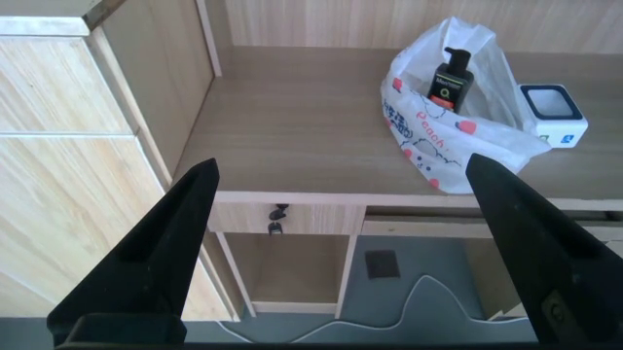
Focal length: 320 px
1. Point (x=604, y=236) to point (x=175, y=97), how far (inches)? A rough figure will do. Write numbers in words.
thirty-one inches
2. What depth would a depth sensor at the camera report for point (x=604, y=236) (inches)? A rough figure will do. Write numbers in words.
twenty-three inches
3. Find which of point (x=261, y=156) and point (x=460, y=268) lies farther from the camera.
point (x=460, y=268)
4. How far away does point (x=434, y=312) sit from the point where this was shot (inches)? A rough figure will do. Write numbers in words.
thirty-nine inches
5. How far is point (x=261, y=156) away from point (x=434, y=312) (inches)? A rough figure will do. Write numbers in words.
thirty-two inches
